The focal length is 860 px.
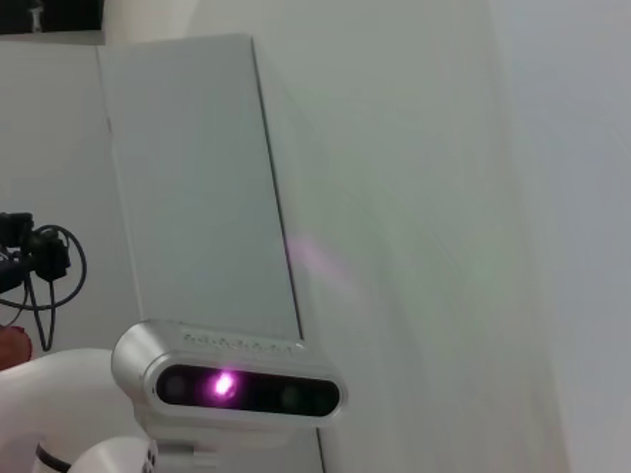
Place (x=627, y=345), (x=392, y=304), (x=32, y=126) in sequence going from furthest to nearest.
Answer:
(x=32, y=126)
(x=392, y=304)
(x=627, y=345)

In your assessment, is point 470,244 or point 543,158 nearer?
point 543,158

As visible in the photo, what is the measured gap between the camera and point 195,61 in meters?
2.022

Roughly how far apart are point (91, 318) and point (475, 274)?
0.965m

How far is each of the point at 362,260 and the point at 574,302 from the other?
0.891m

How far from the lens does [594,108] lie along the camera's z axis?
2.399 ft

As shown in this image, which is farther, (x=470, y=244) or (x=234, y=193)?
(x=234, y=193)

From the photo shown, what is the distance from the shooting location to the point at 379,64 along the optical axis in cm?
147.7

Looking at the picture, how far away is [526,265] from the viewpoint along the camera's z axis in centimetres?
115.5

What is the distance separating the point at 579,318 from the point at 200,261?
4.321ft

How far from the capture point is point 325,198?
180.0 cm

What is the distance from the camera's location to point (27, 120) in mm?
1873

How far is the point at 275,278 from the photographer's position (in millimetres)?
2072

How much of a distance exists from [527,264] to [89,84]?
1.166 metres

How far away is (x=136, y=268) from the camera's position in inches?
76.67

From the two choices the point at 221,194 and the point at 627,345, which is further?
the point at 221,194

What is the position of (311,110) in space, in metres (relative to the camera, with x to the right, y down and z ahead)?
(-0.009, -0.263, 1.800)

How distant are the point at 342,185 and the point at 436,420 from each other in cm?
50.2

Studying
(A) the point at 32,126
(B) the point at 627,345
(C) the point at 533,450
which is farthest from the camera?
(A) the point at 32,126

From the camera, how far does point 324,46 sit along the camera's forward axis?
168.7 cm

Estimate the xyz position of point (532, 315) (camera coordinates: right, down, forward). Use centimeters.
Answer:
(29.3, 10.7, 116.0)

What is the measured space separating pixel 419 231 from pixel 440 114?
0.710 ft

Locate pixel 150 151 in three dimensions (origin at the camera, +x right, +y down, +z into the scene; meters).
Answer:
(-0.374, -0.192, 1.973)
